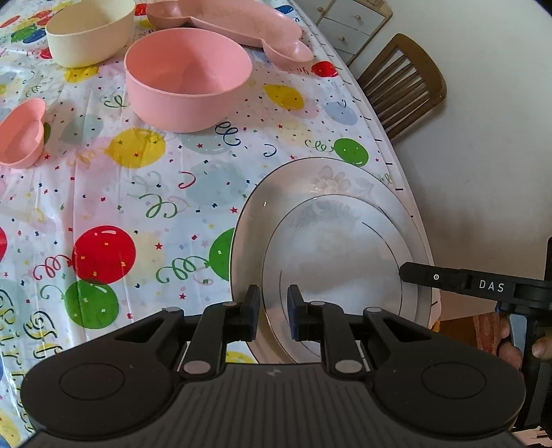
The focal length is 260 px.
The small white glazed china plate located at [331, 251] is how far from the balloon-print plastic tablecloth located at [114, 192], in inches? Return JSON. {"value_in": 7.1}
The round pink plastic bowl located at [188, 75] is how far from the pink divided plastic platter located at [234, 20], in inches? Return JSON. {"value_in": 7.5}
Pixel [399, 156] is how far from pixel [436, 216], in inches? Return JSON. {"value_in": 12.2}
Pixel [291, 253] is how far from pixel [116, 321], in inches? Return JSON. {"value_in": 5.4}
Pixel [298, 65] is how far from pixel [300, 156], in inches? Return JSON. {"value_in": 5.7}
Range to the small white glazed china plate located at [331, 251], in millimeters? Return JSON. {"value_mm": 207}
